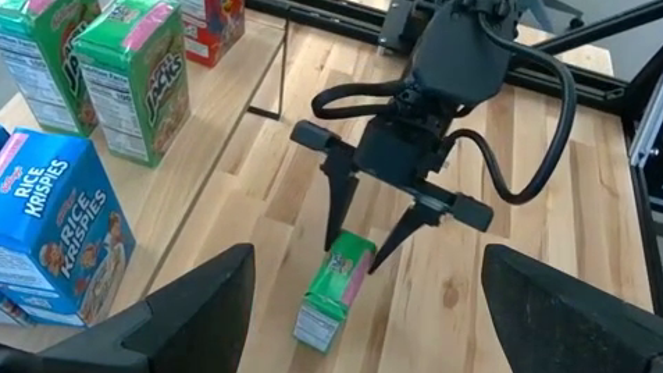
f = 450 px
How far is the blue cereal box seen at (x=39, y=233) laterally from where the fingertips are in centimetres? Round it. 15 centimeters to the left
What translation, sideways and vertical only, points the jaws at the green cereal box seen at (x=128, y=46) in centimetres? Round it. 15 centimeters to the left, 4 centimeters up
Can you tell how far the green cereal box seen at (x=128, y=46) is from the camera in centimetres? Round it. about 29 centimeters
From the camera, how far is the blue cereal box seen at (x=39, y=233) in centimetres? Round it. about 22 centimeters
